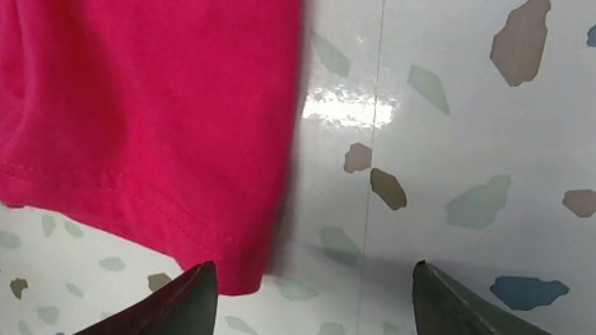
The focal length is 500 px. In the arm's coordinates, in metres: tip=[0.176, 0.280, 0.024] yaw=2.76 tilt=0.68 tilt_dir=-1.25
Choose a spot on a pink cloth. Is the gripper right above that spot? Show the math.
Pink cloth: pixel (101, 55)
Going straight down, the gripper lands at: (338, 255)
Error right in the image ≈ -0.080 m
Error up in the image ≈ 0.060 m
Image right, in the arm's axes = (cos(yaw), sin(yaw)) = (cos(2.76), sin(2.76)) = (-0.928, 0.372)
Image up, in the arm's axes = (-sin(yaw), cos(yaw)) = (-0.372, -0.928)
Move = error right × image right + error up × image up = -0.080 × (-0.928, 0.372) + 0.060 × (-0.372, -0.928) = (0.052, -0.085) m
Goal = tip + move = (0.176, 0.280) + (0.052, -0.085) = (0.228, 0.195) m
Distance to move = √(0.052² + (-0.085)²) = 0.100 m
Lined up (within 0.02 m)? 0.100 ≥ 0.02, so no
